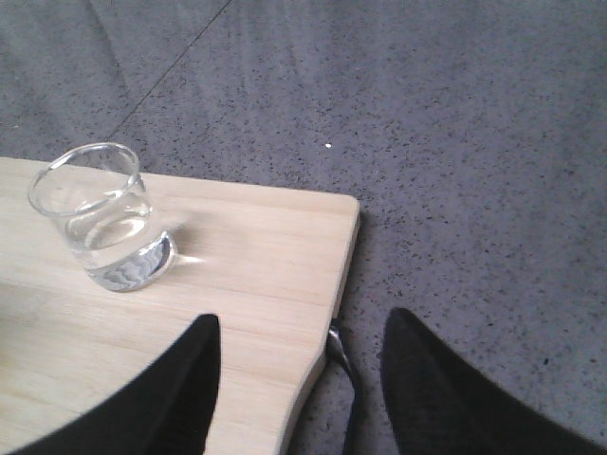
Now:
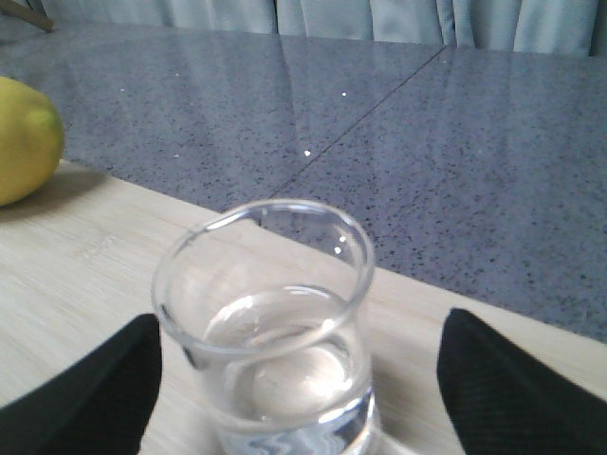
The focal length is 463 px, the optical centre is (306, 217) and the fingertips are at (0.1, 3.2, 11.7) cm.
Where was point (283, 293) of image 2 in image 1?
[104, 196]
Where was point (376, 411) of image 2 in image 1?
[174, 246]
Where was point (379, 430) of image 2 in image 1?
[176, 253]
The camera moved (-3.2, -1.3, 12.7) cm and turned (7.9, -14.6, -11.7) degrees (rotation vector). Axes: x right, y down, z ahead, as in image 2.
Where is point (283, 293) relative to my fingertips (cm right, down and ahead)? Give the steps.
Match in image 1: (104, 196)
Lens distortion: small
Without the rotation = (104, 196) rotated by (-7.9, 14.6, 11.7) degrees = (234, 233)
Shift in y = 233 - 293 = -60 px
Pixels from centre = 233 - 217 = 16 px
Depth = (focal length * move down - pixels from centre * move ahead) / shift = (463 * (-1.3) - 16 * 12.7) / (-60) = (-601.9 - 203.2) / (-60) = -805.1 / (-60) = 13.4 cm
Right of the camera = (x - centre x) * depth / focal length = (283 - 306) * 13.4 / 463 = -0.7 cm
Down from the camera = (y - centre y) * depth / focal length = (293 - 217) * 13.4 / 463 = 2.2 cm
From the fingertips = (right, down, depth) - fingertips = (-0.7, 2.2, 13.4) - (0.1, 3.2, 11.7) = (-0.8, -1.0, 1.7) cm
Would the fingertips close on that exact spot? no
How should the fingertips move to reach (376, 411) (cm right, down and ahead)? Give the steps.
Match in image 1: (174, 246)
Lens distortion: small
Without the rotation = (174, 246) rotated by (-7.9, 14.6, 11.7) degrees = (284, 293)
Shift in y = 293 - 411 = -118 px
Pixels from centre = 293 - 217 = 76 px
Depth = (focal length * move down - pixels from centre * move ahead) / shift = (463 * (-1.3) - 76 * 12.7) / (-118) = (-601.9 - 965.2) / (-118) = -1567.1 / (-118) = 13.3 cm
Right of the camera = (x - centre x) * depth / focal length = (376 - 306) * 13.3 / 463 = 2.0 cm
Down from the camera = (y - centre y) * depth / focal length = (411 - 217) * 13.3 / 463 = 5.6 cm
From the fingertips = (right, down, depth) - fingertips = (2.0, 5.6, 13.3) - (0.1, 3.2, 11.7) = (1.9, 2.4, 1.6) cm
Would the fingertips close on that exact spot? no
